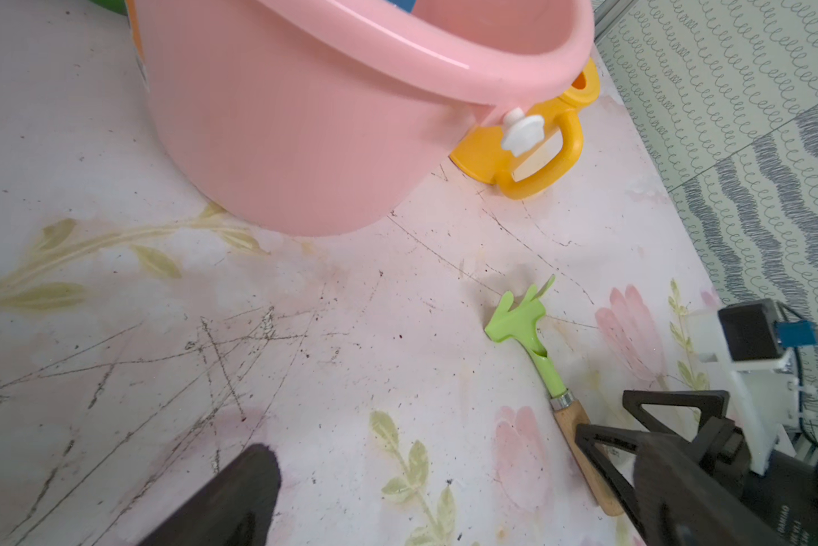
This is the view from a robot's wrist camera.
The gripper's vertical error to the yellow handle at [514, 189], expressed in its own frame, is 26 mm down.
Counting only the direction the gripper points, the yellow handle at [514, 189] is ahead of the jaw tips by 274 mm.
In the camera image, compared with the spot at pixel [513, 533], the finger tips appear higher.
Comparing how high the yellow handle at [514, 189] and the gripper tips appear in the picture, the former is higher.
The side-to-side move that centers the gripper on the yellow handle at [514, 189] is 54 mm to the right.
